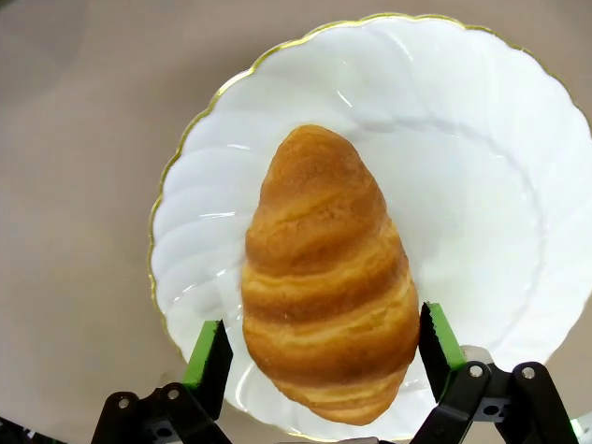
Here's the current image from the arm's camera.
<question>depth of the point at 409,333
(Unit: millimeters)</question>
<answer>The distance between the lens and the point at 409,333 is 114 millimeters.</answer>
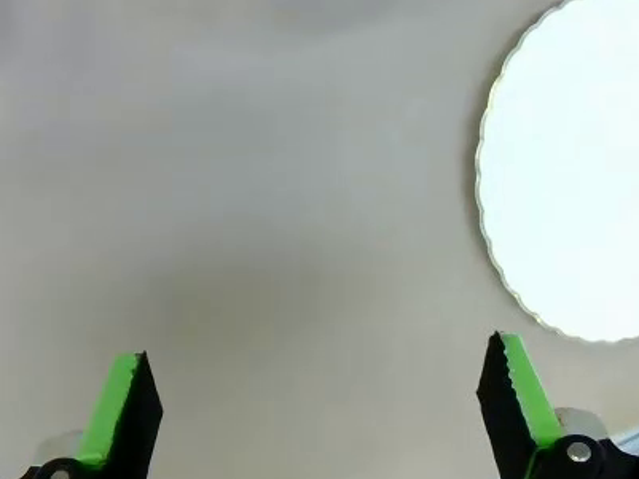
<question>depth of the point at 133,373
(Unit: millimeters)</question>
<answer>The distance between the lens and the point at 133,373 is 125 millimeters.</answer>
